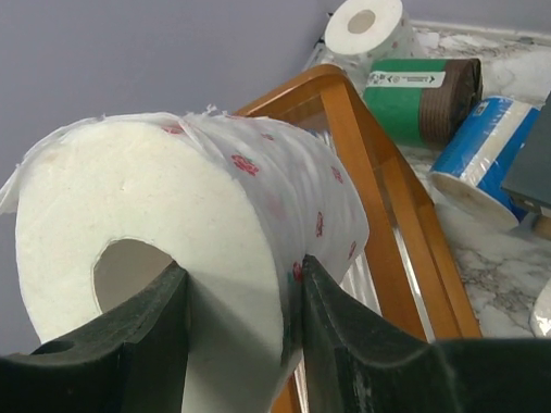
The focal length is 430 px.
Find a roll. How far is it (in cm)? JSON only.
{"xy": [232, 208], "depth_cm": 11.7}
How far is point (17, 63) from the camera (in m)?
0.506
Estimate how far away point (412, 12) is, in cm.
66.4
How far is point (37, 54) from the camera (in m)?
0.515
